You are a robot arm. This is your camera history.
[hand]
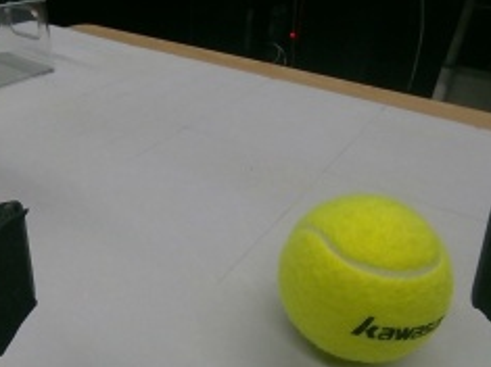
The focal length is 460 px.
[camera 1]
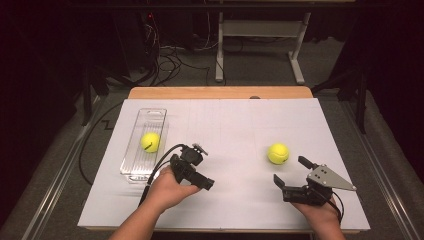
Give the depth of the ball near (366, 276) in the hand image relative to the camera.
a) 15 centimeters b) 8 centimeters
a
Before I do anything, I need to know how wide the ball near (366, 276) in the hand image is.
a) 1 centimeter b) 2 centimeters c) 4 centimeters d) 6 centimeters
d
